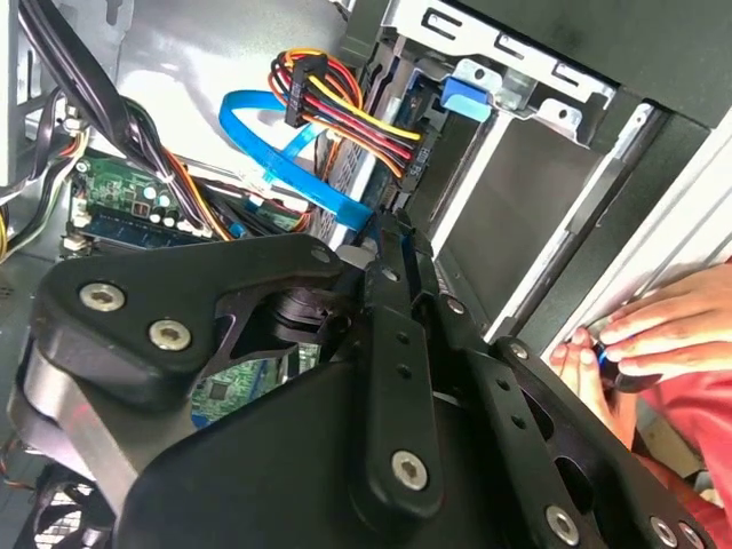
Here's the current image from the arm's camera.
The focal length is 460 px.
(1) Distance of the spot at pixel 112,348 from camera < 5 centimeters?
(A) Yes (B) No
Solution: B
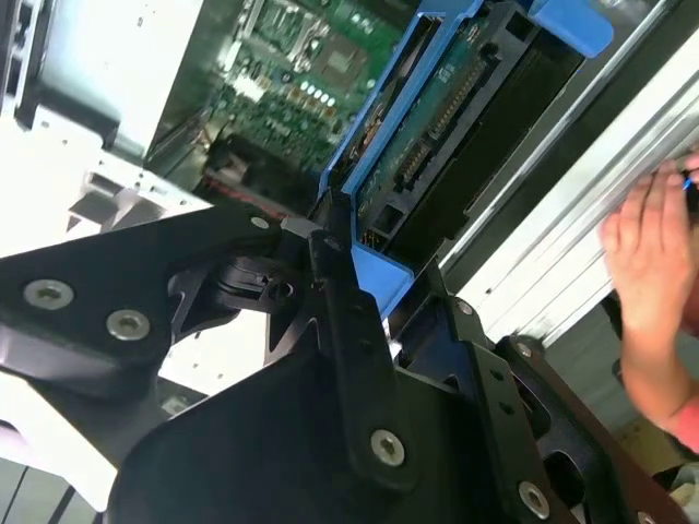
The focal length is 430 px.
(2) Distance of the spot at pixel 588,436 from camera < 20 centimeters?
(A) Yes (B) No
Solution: A
